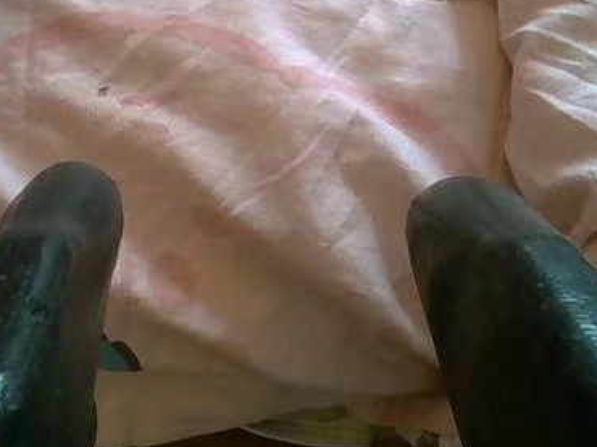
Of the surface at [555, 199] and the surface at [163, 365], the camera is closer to the surface at [555, 199].
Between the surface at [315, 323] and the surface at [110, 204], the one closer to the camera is the surface at [110, 204].
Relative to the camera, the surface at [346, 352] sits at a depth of 22.3 cm.
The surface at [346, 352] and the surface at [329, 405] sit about 3.8 cm from each other.
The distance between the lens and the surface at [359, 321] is 21.6 cm.
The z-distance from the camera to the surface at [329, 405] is 25.1 cm.
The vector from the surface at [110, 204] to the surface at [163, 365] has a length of 14.3 cm.
